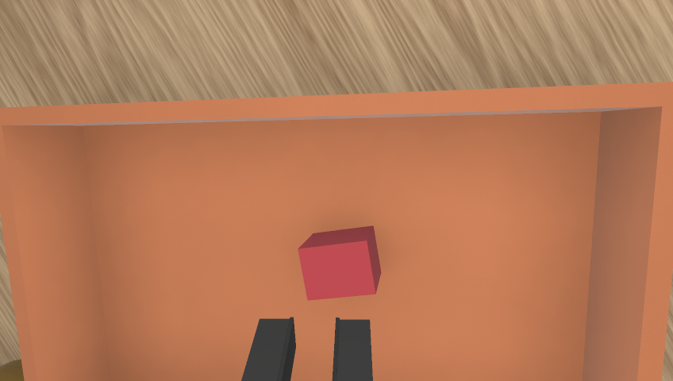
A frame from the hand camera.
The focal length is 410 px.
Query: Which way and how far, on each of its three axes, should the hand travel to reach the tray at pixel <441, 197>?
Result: Right by 4.6 centimetres, up by 0.1 centimetres, forward by 7.9 centimetres
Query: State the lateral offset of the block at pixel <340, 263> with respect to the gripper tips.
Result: Right by 0.5 centimetres
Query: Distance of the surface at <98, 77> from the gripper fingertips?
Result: 17.1 centimetres
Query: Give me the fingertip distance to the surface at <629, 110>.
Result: 12.3 centimetres
